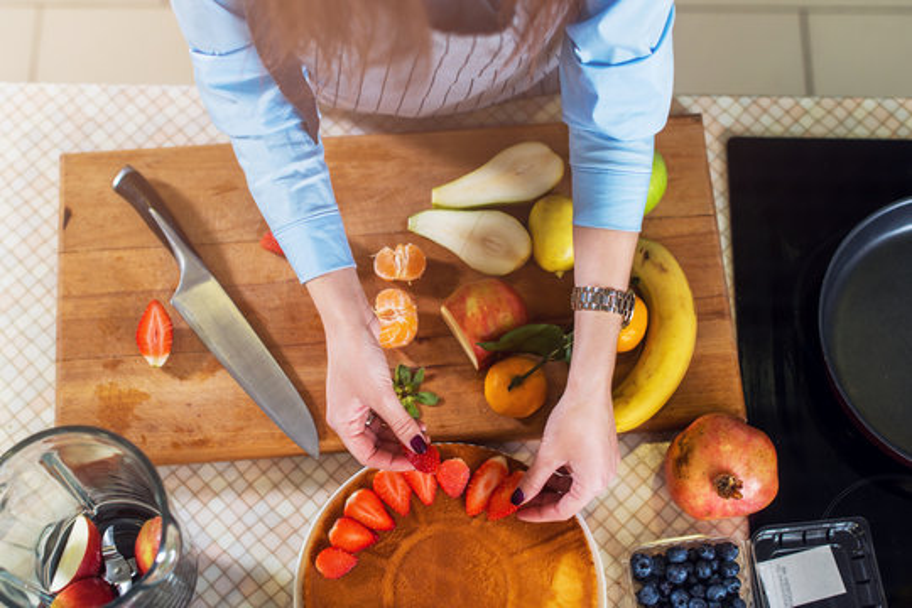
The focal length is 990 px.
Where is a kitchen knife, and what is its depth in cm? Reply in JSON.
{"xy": [220, 318], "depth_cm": 89.4}
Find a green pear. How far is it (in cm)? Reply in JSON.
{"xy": [504, 178], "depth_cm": 91.4}
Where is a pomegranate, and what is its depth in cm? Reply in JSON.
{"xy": [722, 468], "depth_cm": 84.3}
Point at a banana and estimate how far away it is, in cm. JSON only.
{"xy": [659, 336], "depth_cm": 88.0}
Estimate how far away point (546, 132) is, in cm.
93.8
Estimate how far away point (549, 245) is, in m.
0.888
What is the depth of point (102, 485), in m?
0.828
